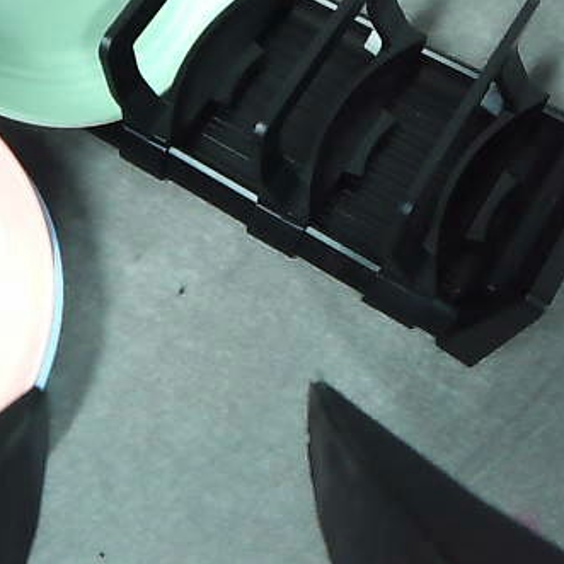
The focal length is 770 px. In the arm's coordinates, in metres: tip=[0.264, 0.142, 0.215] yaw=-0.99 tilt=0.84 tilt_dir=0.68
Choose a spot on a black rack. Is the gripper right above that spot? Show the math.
Black rack: pixel (426, 178)
Going straight down, the gripper lands at: (222, 527)
Gap right in the picture ≈ 0.073 m
Gap up in the picture ≈ 0.102 m
Picture right, in the arm's axes = (cos(yaw), sin(yaw)) = (cos(-0.99), sin(-0.99)) = (0.549, -0.836)
Picture up, in the arm's axes = (-sin(yaw), cos(yaw)) = (0.836, 0.549)
Move = gap right × picture right + gap up × picture up = 0.073 × (0.549, -0.836) + 0.102 × (0.836, 0.549) = (0.125, -0.005) m
Goal = tip + move = (0.264, 0.142) + (0.125, -0.005) = (0.389, 0.137) m
Length of the move = √(0.125² + (-0.005)²) = 0.125 m
Lined up (within 0.02 m)? 0.125 ≥ 0.02, so no
